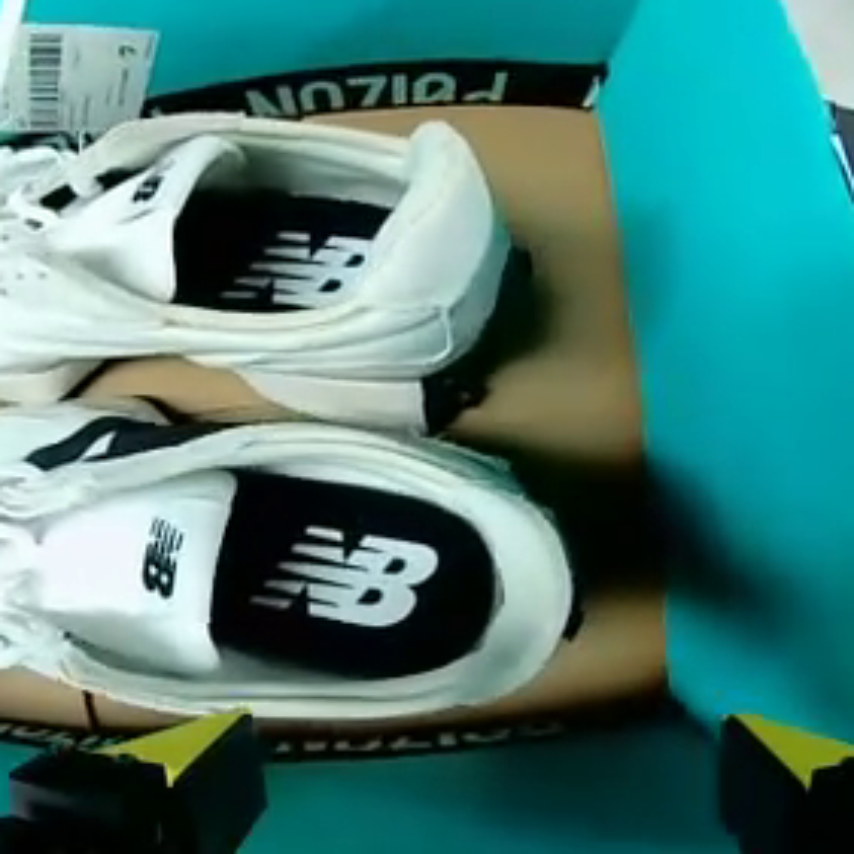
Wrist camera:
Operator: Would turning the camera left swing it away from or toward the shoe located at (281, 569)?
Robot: toward
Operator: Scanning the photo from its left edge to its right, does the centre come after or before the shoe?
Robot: after
